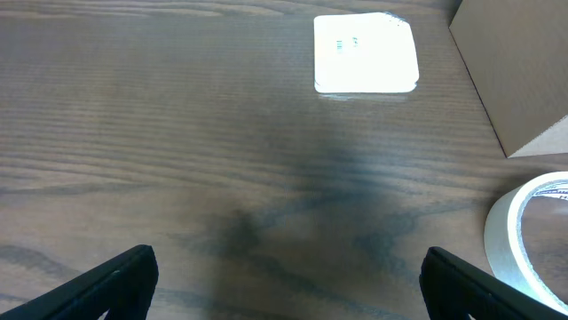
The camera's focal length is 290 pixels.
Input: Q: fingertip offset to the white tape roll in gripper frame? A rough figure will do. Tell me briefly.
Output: Shift 12 centimeters right, 5 centimeters down and 4 centimeters forward.
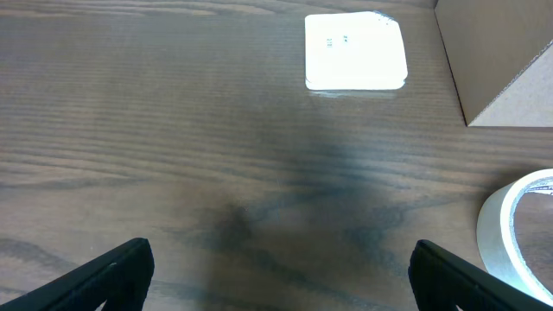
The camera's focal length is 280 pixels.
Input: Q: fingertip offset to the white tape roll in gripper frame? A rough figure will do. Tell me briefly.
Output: Shift 12 centimeters right, 5 centimeters down and 4 centimeters forward.
